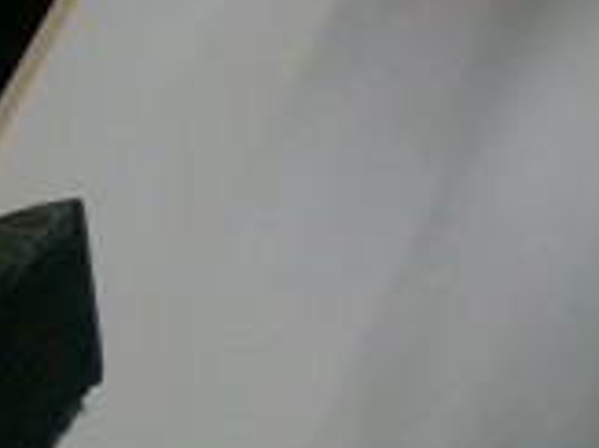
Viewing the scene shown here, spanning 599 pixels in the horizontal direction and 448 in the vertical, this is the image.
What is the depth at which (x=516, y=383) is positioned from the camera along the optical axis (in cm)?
15.4

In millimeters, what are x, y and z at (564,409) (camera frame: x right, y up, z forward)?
(49, -34, 144)

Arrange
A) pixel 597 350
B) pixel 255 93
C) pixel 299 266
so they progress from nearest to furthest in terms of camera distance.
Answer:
1. pixel 597 350
2. pixel 299 266
3. pixel 255 93

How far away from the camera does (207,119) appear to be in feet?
0.889

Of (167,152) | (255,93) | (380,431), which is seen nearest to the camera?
(380,431)

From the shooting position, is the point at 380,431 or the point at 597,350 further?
the point at 380,431

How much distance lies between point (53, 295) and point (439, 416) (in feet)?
0.329

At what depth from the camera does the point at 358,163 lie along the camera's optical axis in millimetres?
209

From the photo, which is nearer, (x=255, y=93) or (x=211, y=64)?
(x=255, y=93)

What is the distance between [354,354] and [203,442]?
0.173 feet

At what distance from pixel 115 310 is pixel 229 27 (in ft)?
0.338

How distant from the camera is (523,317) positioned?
6.18 inches

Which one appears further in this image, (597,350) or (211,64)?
(211,64)

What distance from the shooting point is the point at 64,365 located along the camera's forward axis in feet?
0.288

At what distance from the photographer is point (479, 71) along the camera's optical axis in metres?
0.189

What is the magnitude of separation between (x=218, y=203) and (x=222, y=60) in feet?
0.191

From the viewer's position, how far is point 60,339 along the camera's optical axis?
0.087 meters

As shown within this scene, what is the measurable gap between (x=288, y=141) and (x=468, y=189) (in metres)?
0.071

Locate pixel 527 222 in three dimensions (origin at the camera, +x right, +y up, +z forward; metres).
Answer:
(0.048, 0.000, 0.164)

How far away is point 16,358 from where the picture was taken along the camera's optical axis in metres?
0.079

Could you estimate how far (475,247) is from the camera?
17.2 cm

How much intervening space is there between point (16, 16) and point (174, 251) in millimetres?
1428

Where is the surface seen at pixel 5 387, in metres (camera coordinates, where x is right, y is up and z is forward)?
(-0.026, -0.015, 0.078)
